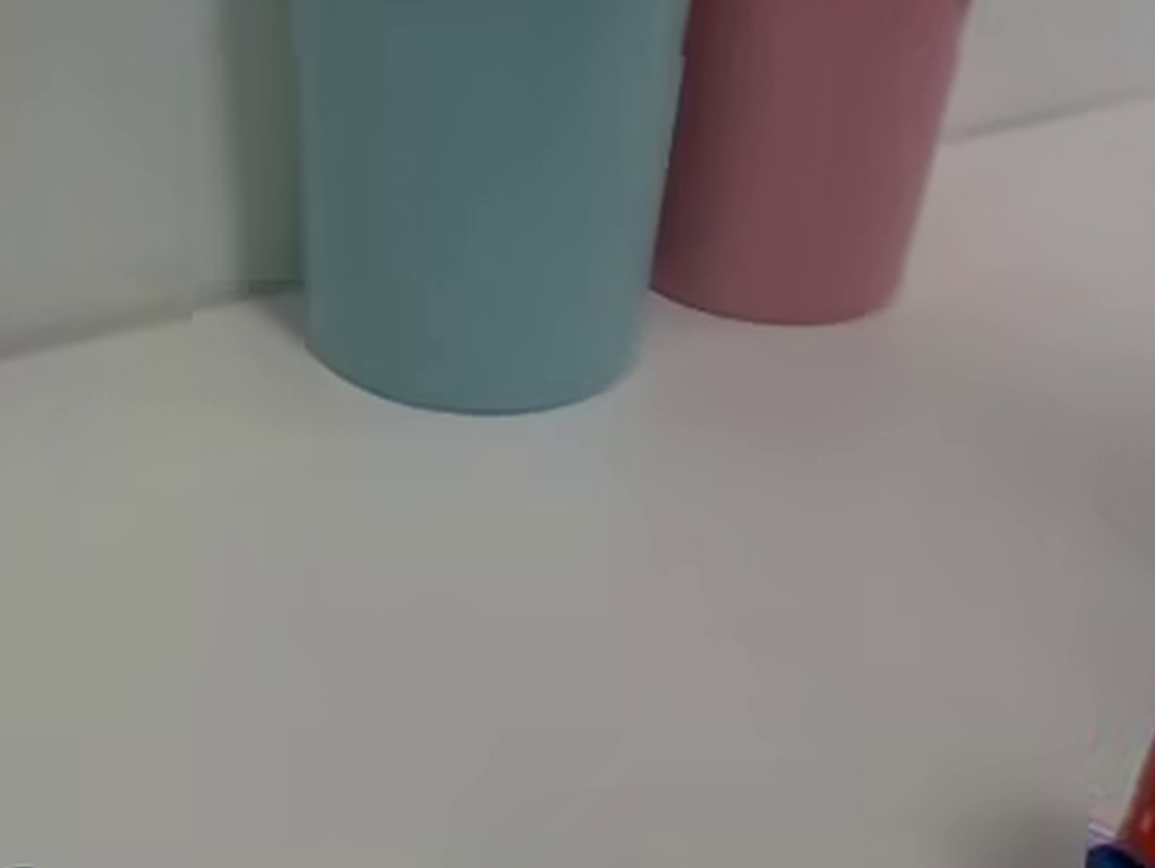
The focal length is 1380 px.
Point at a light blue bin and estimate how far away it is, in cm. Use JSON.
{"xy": [488, 26], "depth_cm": 47.1}
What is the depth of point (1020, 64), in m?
0.90
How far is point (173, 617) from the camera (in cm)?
44.2
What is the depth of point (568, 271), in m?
0.54
